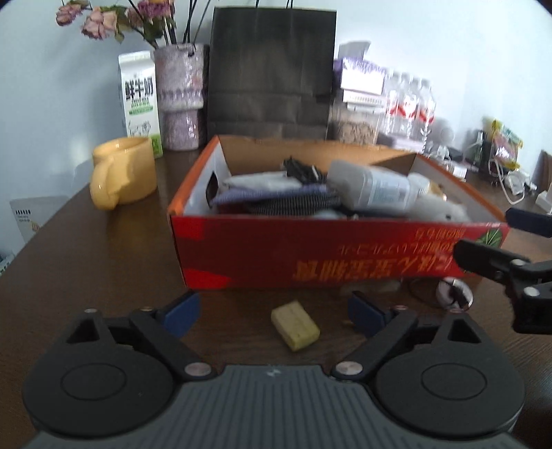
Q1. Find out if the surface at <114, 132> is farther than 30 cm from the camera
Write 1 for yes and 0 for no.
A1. 1

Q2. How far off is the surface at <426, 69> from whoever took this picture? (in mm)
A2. 515

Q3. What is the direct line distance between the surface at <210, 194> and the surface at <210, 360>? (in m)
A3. 0.166

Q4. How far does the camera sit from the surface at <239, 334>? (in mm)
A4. 169

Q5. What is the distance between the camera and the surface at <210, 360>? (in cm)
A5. 15.0

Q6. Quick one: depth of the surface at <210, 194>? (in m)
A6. 0.260

